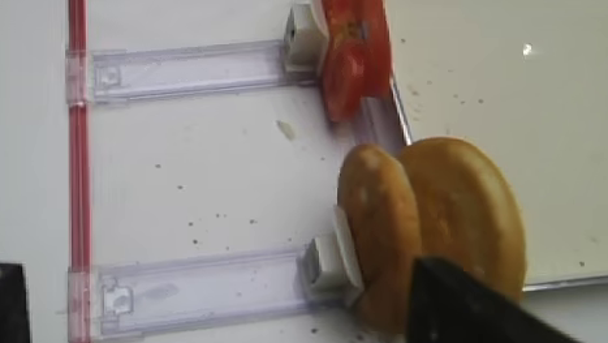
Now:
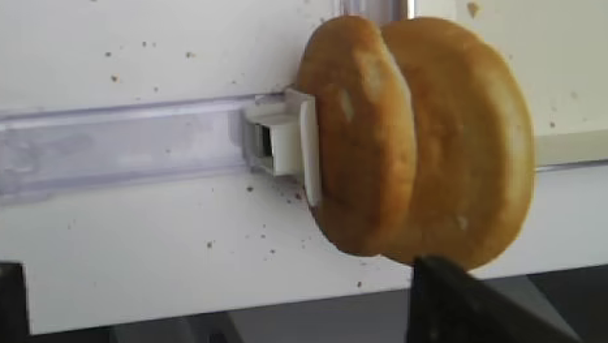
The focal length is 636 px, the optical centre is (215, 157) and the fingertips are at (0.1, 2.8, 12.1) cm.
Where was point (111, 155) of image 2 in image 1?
[193, 299]
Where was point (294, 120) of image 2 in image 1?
[331, 230]
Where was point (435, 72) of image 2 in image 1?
[428, 169]
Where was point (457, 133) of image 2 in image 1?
[453, 202]
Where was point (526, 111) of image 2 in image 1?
[494, 165]
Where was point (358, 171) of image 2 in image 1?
[378, 235]
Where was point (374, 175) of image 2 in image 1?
[387, 224]
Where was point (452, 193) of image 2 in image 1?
[465, 252]
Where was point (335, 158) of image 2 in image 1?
[364, 242]
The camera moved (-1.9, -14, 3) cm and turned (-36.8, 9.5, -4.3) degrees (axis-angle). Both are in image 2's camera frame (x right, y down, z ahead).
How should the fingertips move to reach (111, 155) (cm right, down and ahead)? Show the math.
Match in image 1: (193, 299)
Lens distortion: small
With the camera's turn undone = (193, 299) rotated by (36.8, -9.5, 4.3) degrees = (82, -138)
Disparity in y = -138 - 155 = -293 px
Pixels from centre = -138 - 157 = -295 px
Depth = (focal length · move down - pixels from centre · move ahead) / disparity = (636 · (-14) - (-295) · 3) / (-293) = (-8904 - (-885)) / (-293) = -8019 / (-293) = 27.4 cm
Right of the camera = (x - centre x) · depth / focal length = (111 - 215) · 27.4 / 636 = -4.5 cm
Down from the camera = (y - centre y) · depth / focal length = (155 - 157) · 27.4 / 636 = -0.1 cm
From the fingertips = (right, down, depth) - fingertips = (-4.5, -0.1, 27.4) - (0.1, 2.8, 12.1) = (-4.6, -2.9, 15.3) cm
Between the fingers? no
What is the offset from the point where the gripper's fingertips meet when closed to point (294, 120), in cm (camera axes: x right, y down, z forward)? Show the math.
Match in image 1: (331, 230)
Lens distortion: small
With the camera's turn undone = (331, 230) rotated by (36.8, -9.5, 4.3) degrees = (240, -206)
Disparity in y = -206 - 120 = -326 px
Pixels from centre = -206 - 157 = -363 px
Depth = (focal length · move down - pixels from centre · move ahead) / disparity = (636 · (-14) - (-363) · 3) / (-326) = (-8904 - (-1089)) / (-326) = -7815 / (-326) = 24.0 cm
Right of the camera = (x - centre x) · depth / focal length = (294 - 215) · 24.0 / 636 = 3.0 cm
Down from the camera = (y - centre y) · depth / focal length = (120 - 157) · 24.0 / 636 = -1.4 cm
From the fingertips = (right, down, depth) - fingertips = (3.0, -1.4, 24.0) - (0.1, 2.8, 12.1) = (2.9, -4.2, 11.9) cm
Between the fingers? no
